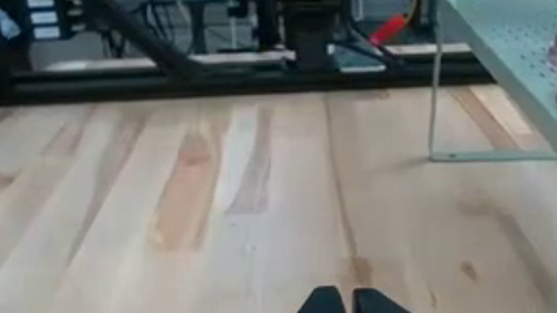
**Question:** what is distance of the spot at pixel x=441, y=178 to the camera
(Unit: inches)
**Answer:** It's about 19.7 inches away.

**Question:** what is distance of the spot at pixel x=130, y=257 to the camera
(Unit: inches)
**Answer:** It's about 16.5 inches away.

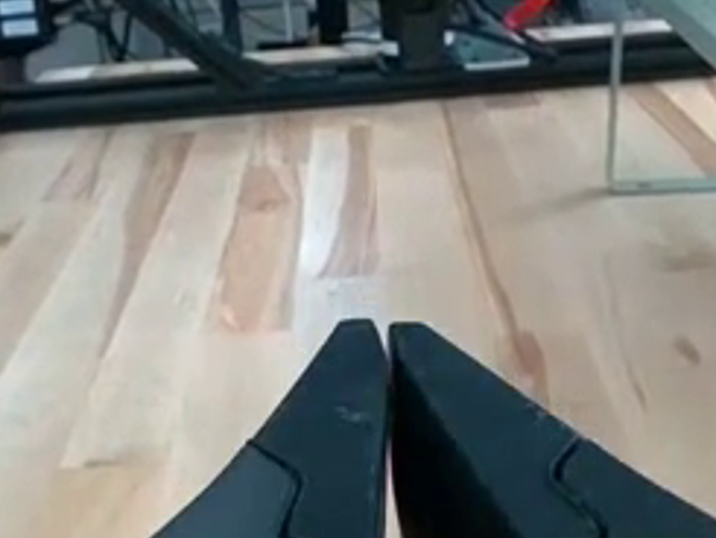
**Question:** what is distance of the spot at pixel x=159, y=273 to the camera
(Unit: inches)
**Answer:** It's about 20.1 inches away.

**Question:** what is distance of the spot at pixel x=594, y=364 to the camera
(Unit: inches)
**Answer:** It's about 16.1 inches away.

